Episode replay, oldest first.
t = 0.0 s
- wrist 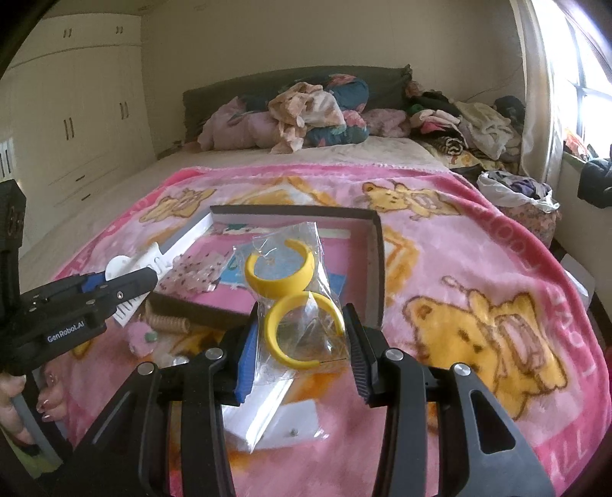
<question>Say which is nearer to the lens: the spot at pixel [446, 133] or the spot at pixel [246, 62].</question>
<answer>The spot at pixel [446, 133].</answer>
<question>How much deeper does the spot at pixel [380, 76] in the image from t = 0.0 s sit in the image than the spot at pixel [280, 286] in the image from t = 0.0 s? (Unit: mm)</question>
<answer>About 1378 mm.</answer>
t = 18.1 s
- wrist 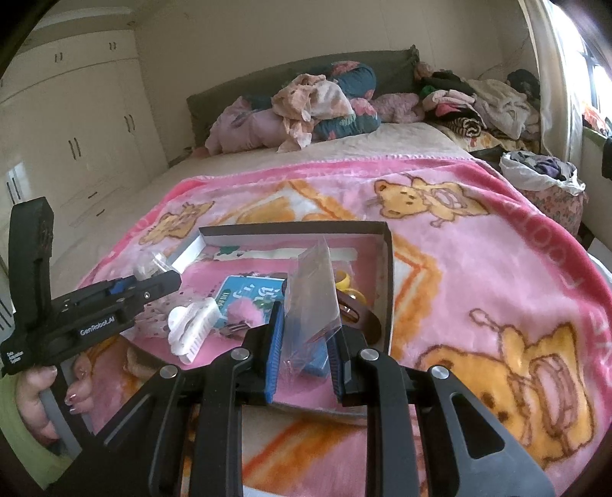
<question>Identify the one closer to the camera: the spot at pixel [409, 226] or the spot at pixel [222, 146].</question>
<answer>The spot at pixel [409, 226].</answer>
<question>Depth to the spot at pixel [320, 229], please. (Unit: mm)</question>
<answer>About 313 mm.</answer>
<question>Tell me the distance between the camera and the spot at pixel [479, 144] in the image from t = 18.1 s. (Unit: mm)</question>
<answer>About 986 mm.</answer>
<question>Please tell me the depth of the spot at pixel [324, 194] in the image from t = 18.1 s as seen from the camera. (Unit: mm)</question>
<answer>About 468 mm.</answer>
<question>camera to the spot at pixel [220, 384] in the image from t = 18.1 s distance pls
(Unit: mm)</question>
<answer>About 61 mm.</answer>
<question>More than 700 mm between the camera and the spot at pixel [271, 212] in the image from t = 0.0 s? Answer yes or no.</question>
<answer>No.</answer>
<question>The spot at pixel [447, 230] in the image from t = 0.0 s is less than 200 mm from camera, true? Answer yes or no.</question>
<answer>No.</answer>
